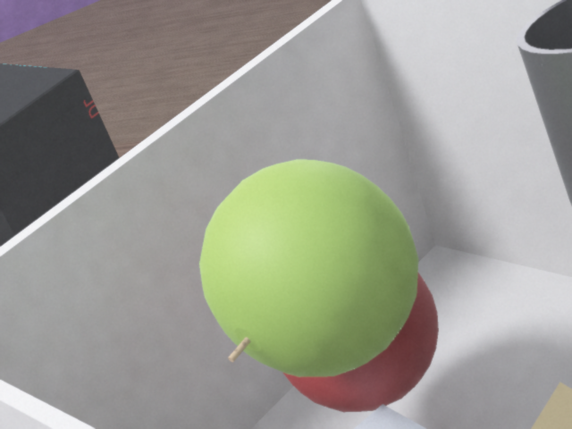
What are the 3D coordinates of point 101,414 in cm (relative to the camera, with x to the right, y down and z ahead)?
(-8.4, 9.1, 51.7)

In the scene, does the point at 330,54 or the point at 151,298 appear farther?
the point at 330,54

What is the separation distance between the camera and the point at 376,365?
0.467 metres

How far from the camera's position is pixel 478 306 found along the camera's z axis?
24.07 inches

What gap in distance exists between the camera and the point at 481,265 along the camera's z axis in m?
0.640

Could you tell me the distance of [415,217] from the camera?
2.143 ft

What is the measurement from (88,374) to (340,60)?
207 mm

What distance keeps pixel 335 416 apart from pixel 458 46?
0.641ft

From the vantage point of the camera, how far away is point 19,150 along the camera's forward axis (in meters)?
0.523

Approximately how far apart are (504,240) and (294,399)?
0.146m

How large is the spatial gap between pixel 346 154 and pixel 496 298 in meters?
0.113

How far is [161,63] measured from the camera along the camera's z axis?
128.77 inches

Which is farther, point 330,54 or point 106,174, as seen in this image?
point 330,54

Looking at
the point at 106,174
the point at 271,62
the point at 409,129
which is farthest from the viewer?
the point at 409,129

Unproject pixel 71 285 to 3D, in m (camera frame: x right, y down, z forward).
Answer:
(-0.093, 0.031, 0.493)

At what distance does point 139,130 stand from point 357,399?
250.2cm

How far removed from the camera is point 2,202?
1.705 ft

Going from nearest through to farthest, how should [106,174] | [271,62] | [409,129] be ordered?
[106,174]
[271,62]
[409,129]

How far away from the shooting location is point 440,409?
1.819ft

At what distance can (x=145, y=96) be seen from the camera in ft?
10.167

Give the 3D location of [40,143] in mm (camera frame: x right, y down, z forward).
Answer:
(-115, -33, 531)
